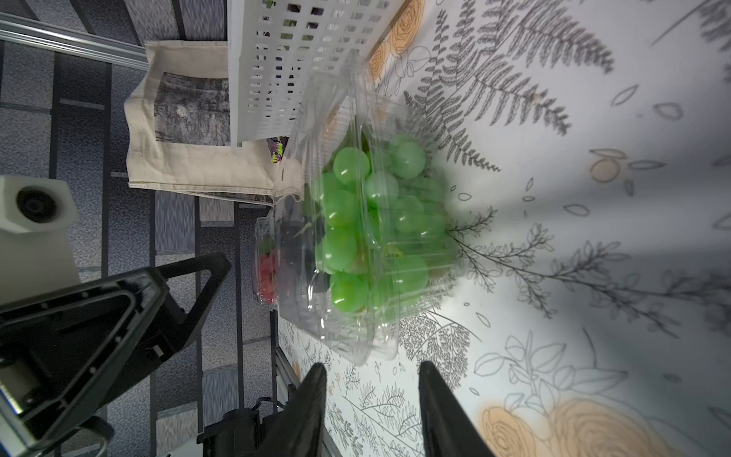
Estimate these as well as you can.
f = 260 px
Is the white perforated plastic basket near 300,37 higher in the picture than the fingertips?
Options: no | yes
yes
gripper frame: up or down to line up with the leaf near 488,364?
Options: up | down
down
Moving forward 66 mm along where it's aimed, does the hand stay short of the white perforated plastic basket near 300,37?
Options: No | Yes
Yes
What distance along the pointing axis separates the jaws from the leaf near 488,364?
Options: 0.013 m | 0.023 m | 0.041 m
0.023 m
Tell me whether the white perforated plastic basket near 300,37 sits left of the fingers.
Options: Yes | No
Yes
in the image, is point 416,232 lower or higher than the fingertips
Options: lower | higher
higher
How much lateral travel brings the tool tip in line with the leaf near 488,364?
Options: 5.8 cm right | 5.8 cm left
5.8 cm right
